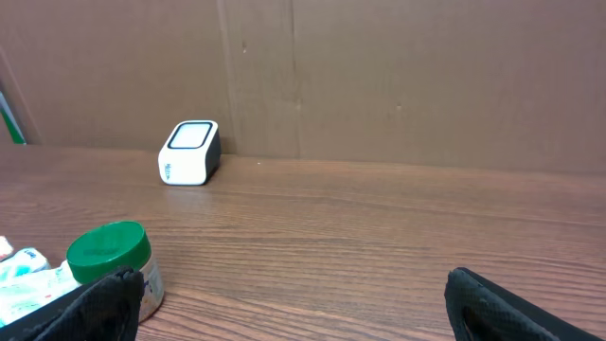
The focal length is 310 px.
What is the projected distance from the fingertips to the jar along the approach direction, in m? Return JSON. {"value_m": 0.151}
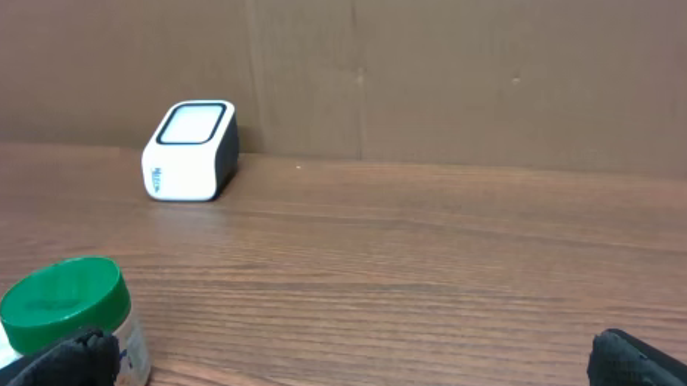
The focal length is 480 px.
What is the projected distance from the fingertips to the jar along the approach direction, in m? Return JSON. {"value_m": 0.151}
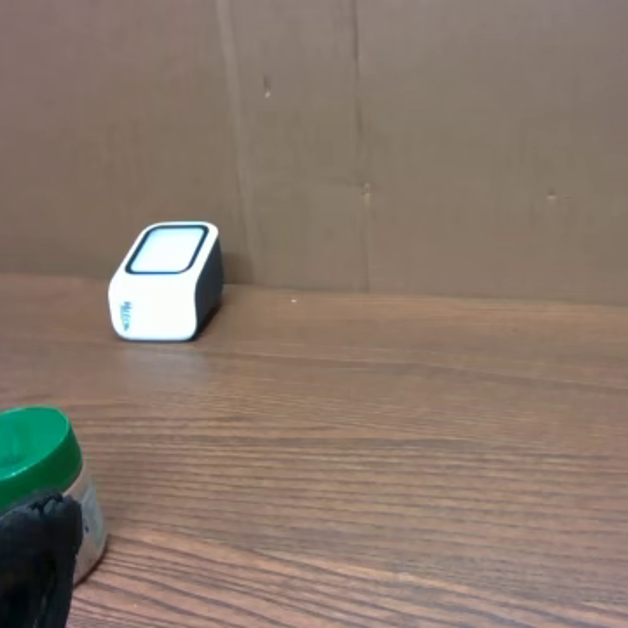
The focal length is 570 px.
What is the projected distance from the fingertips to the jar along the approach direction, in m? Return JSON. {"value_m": 0.150}
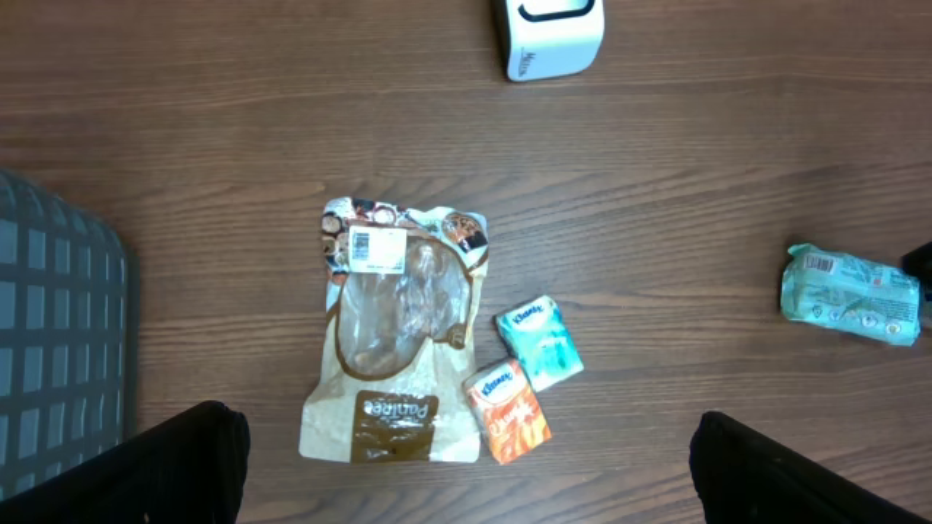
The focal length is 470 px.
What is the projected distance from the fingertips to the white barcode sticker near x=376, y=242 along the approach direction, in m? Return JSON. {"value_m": 0.305}
